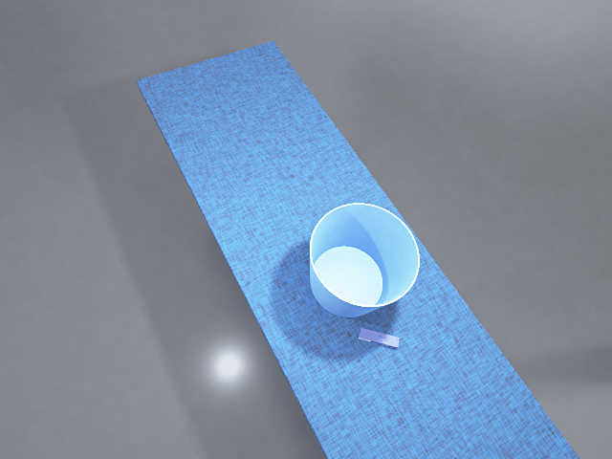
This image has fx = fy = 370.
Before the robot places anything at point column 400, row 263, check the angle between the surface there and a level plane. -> 84°
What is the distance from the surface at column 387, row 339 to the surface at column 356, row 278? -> 175 mm
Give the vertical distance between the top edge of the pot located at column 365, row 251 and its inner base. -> 198 mm
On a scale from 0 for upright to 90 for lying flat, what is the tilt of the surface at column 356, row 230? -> 6°
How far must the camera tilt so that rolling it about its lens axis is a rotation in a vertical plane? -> 64°
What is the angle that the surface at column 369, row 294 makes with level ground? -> 0°
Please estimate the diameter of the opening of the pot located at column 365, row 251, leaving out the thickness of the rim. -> 240 mm
